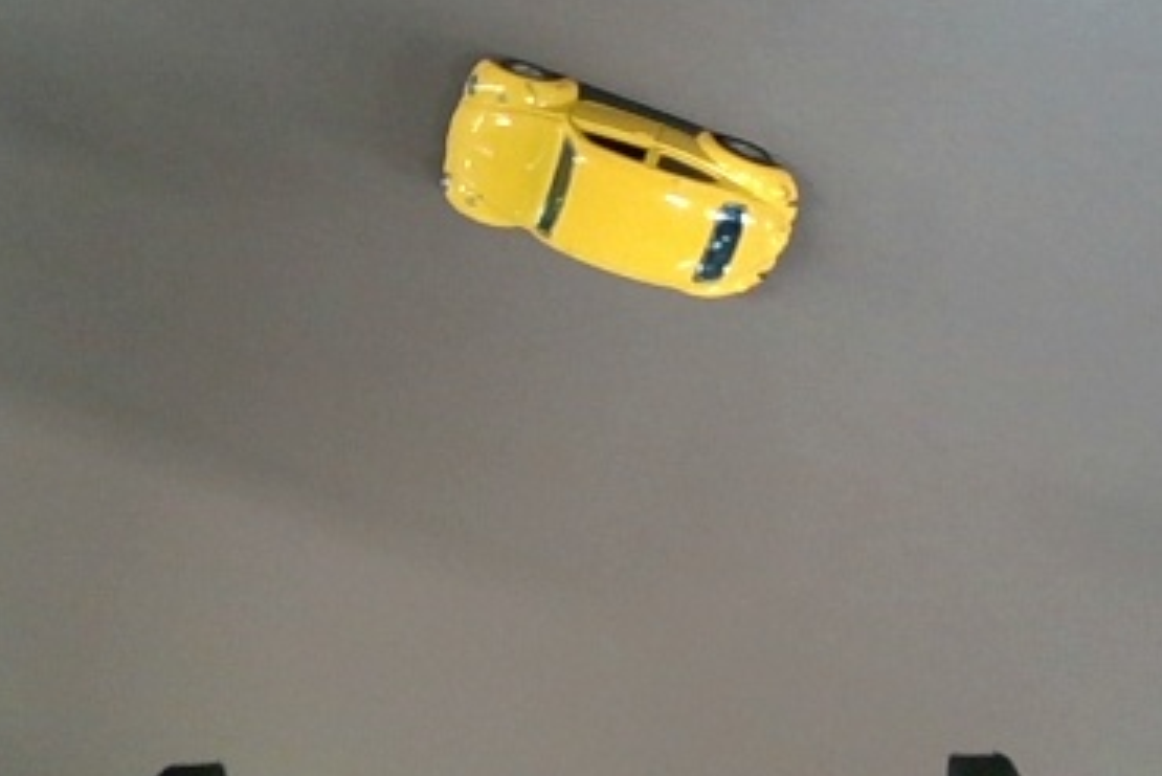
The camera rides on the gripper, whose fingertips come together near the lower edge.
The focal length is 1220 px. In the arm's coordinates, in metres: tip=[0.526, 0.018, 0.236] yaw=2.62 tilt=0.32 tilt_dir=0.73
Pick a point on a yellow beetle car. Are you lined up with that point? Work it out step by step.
Yellow beetle car: pixel (654, 199)
Going straight down, the gripper lands at: (701, 255)
Offset right in the picture ≈ -0.014 m
Offset up in the picture ≈ 0.018 m
Picture right, in the arm's axes = (cos(yaw), sin(yaw)) = (cos(2.62), sin(2.62)) = (-0.867, 0.498)
Picture up, in the arm's axes = (-sin(yaw), cos(yaw)) = (-0.498, -0.867)
Move = offset right · picture right + offset up · picture up = -0.014 · (-0.867, 0.498) + 0.018 · (-0.498, -0.867) = (0.003, -0.023) m
New position = tip + move = (0.526, 0.018) + (0.003, -0.023) = (0.529, -0.005) m
Length of the move = √(0.003² + (-0.023)²) = 0.023 m
Lined up (within 0.02 m)? 0.023 ≥ 0.02, so no
